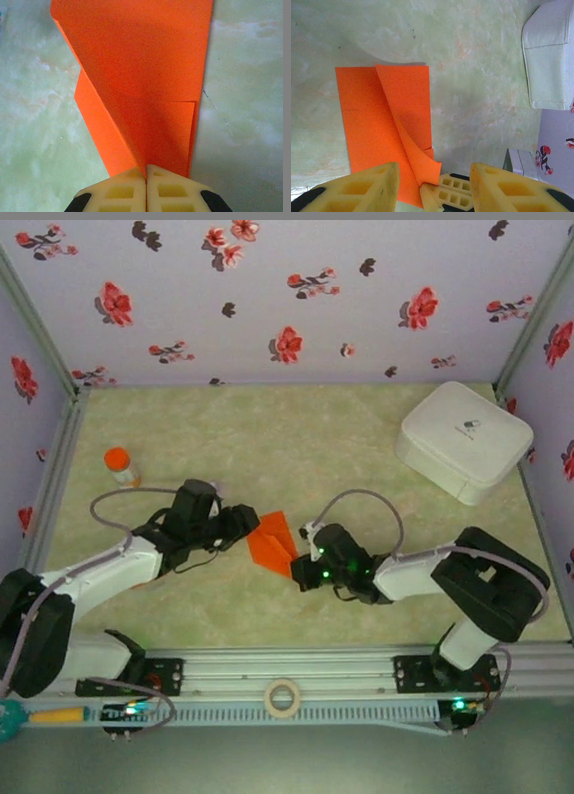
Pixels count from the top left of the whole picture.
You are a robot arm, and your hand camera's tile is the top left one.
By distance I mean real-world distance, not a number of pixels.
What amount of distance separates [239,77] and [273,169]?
4.4 centimetres

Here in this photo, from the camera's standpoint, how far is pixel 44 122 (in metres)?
0.154

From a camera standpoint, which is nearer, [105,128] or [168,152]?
[168,152]

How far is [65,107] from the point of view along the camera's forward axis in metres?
0.144

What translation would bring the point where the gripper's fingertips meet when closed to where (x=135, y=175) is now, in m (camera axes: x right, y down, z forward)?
(-0.005, -0.005, -0.015)

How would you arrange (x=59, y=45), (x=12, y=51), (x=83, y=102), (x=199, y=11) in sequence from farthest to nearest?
(x=12, y=51)
(x=59, y=45)
(x=83, y=102)
(x=199, y=11)

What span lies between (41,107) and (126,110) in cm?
9.8

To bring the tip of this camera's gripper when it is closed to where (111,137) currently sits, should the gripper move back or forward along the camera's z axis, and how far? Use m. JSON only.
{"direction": "forward", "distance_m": 0.022}

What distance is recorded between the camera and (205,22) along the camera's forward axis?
0.320 feet

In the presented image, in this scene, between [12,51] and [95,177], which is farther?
[12,51]

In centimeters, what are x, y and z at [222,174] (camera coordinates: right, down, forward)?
(3.8, 3.2, 8.0)

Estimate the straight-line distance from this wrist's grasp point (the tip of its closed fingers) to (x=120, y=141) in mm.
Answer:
27

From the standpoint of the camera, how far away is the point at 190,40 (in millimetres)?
100

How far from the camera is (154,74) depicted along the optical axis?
0.106 m

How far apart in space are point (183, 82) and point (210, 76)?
15mm

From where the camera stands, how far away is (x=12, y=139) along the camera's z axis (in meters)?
0.175

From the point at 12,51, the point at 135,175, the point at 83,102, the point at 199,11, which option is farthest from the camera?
the point at 12,51

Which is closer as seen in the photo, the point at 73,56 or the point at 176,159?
the point at 176,159

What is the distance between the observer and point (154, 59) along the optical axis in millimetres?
108

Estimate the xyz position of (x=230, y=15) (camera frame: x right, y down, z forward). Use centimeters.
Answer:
(4.8, -5.0, 9.4)

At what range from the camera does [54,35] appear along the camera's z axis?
6.94 inches

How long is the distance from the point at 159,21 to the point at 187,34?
0.91 inches

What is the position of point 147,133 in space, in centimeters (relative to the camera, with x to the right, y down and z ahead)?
(0.3, 1.6, 10.1)

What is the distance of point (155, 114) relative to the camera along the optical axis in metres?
0.101

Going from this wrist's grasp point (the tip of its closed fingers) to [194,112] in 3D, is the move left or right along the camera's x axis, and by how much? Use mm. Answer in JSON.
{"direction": "right", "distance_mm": 26}

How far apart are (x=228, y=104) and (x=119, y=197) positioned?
0.219 feet

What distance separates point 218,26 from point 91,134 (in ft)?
0.350
